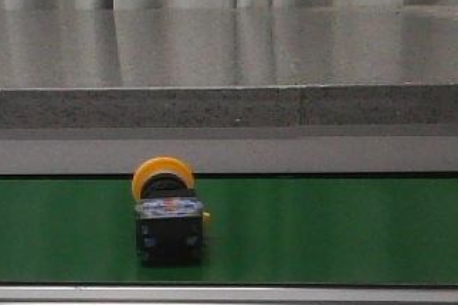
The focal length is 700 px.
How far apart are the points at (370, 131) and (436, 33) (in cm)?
74.8
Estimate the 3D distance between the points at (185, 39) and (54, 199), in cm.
87.0
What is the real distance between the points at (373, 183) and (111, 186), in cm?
17.8
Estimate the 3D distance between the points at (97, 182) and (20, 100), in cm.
21.7
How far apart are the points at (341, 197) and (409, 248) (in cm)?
8.0
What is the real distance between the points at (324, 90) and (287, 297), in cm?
33.4
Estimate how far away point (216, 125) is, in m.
0.674
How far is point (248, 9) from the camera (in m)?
1.208
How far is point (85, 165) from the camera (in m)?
0.697
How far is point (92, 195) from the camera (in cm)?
47.0
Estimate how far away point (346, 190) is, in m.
0.461
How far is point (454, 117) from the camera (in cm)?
64.9
